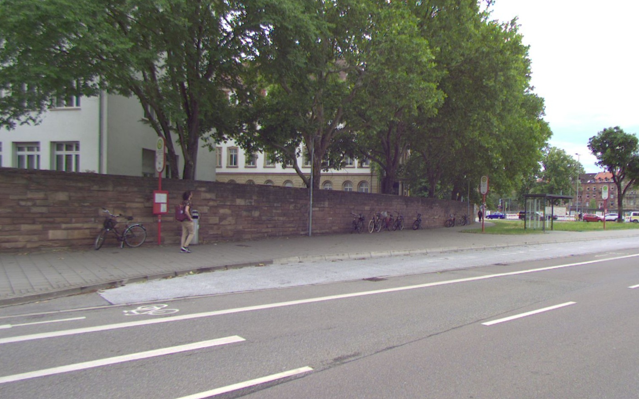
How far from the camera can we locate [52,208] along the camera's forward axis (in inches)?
531

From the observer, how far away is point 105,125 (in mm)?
22307

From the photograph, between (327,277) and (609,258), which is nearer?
(327,277)

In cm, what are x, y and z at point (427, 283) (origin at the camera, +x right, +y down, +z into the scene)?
(247, 187, 1017)

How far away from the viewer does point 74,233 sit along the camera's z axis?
13969 millimetres

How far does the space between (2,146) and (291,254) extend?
1843 cm

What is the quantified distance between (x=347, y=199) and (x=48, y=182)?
14.1m

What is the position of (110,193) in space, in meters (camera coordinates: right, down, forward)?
(-6.55, -0.18, 14.71)

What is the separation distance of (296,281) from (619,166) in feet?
179

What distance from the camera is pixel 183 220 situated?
14.0m

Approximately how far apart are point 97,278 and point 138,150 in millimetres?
16171

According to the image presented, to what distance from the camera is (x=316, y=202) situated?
21.9 m

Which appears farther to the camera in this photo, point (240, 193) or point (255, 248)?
point (240, 193)

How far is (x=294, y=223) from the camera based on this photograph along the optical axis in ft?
68.1

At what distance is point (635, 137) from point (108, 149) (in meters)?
52.0

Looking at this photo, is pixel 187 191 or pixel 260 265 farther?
pixel 187 191

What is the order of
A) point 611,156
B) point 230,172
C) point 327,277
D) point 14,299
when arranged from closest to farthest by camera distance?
point 14,299
point 327,277
point 611,156
point 230,172

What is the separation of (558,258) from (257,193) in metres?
12.1

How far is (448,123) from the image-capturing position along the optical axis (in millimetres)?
22822

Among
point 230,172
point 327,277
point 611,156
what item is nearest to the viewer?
point 327,277

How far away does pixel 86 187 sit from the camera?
14175mm

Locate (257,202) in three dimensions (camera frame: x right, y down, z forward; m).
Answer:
(-2.58, 0.14, 19.06)

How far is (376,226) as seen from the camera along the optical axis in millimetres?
25746
